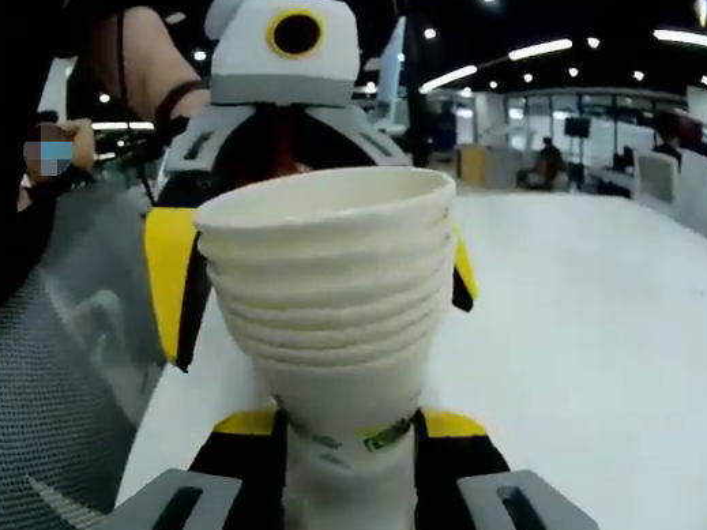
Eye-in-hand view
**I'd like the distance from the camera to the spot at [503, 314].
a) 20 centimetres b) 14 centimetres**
a

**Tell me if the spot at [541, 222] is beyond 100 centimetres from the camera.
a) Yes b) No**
b

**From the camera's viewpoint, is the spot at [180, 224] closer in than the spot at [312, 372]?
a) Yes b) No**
b

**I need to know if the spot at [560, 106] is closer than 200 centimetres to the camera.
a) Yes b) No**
b

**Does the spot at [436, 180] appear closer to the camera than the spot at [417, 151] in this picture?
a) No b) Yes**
b

